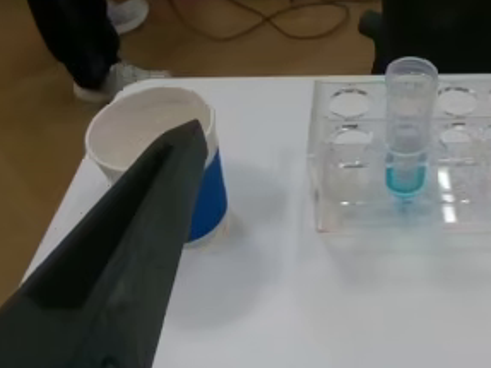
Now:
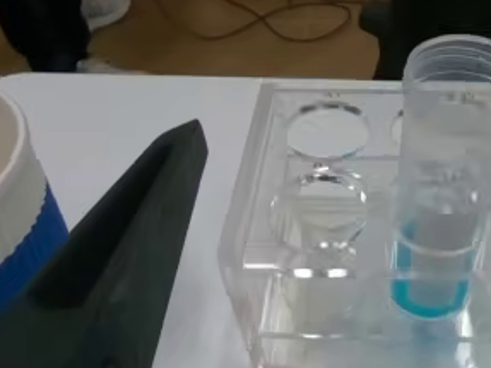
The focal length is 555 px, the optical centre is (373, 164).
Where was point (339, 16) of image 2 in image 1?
[338, 14]
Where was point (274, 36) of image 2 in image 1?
[280, 35]
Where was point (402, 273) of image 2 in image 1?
[391, 170]
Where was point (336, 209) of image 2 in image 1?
[357, 143]
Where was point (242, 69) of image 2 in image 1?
[253, 66]
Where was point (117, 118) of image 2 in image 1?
[215, 106]
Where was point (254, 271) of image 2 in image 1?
[321, 170]
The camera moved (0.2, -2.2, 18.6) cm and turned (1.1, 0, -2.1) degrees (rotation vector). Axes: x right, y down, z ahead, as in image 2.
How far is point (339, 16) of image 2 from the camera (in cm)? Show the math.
Same point in image 1: (338, 14)
Lens distortion: small
Without the rotation = (338, 14) rotated by (-1.1, 0, 2.1) degrees = (343, 24)
Shift in y = 24 - 16 = 8 px, too small to triangulate
Depth ≈ 168.9 cm
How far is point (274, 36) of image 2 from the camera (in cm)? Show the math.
Same point in image 1: (280, 35)
Lens distortion: small
Without the rotation = (280, 35) rotated by (-1.1, 0, 2.1) degrees = (285, 43)
Shift in x = 285 - 274 = 11 px
Pixels from centre = 285 - 373 = -88 px
Depth = (focal length · move right - pixels from centre · move ahead) / shift = (555 · 0.2 - (-88) · 18.6) / 11 = (111 - (-1636.8)) / 11 = 1747.8 / 11 = 158.9 cm
